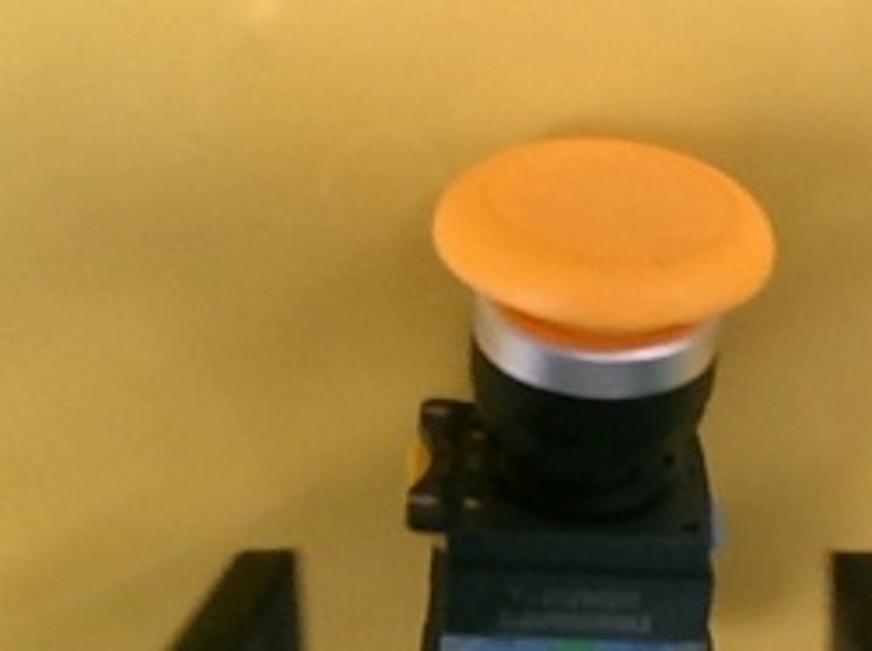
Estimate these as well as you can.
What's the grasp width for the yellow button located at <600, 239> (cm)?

3.8

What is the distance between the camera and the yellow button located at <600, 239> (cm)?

14.8

